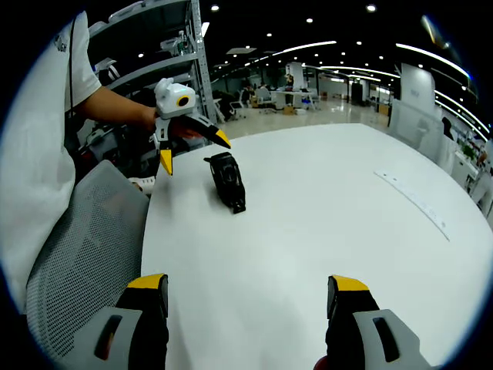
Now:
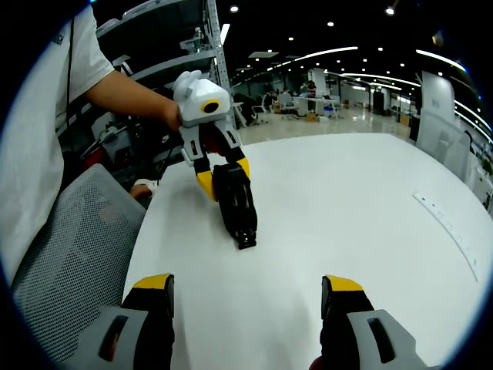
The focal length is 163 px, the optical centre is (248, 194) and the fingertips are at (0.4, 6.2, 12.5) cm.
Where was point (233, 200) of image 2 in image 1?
[228, 178]
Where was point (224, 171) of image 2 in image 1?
[218, 159]
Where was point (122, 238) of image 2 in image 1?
[134, 226]
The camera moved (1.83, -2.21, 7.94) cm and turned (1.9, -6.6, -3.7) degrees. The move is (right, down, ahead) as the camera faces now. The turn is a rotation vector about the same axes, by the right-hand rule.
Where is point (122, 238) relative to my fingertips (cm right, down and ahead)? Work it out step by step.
Same point in image 1: (134, 226)
Lens distortion: too large to triangulate
Estimated depth ≈ 23.2 cm
Right of the camera ≈ -23.7 cm
Down from the camera ≈ 8.2 cm
Offset = (right, down, depth) − fingertips = (-23.7, 8.2, 23.2) − (0.4, 6.2, 12.5) = (-24.1, 2.0, 10.7) cm
Is that point where the fingertips would close? no
